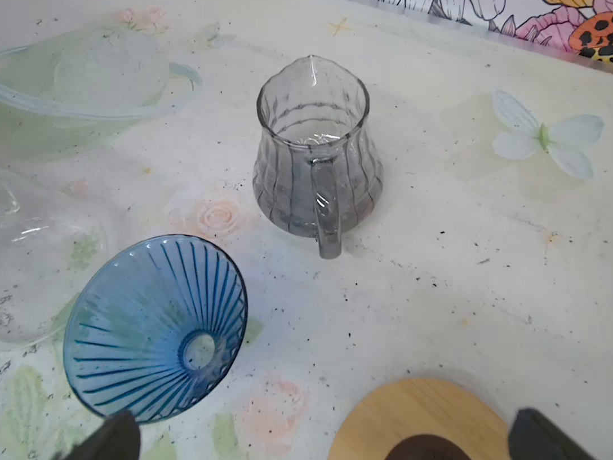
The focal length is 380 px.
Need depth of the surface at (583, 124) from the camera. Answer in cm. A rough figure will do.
~35 cm

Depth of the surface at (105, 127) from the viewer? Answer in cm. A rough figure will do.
~39 cm

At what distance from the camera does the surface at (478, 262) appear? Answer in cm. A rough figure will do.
~29 cm

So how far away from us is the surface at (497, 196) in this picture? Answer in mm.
~320 mm

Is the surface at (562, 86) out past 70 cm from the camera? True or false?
False

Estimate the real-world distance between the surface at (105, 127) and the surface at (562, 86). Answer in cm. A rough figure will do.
~47 cm

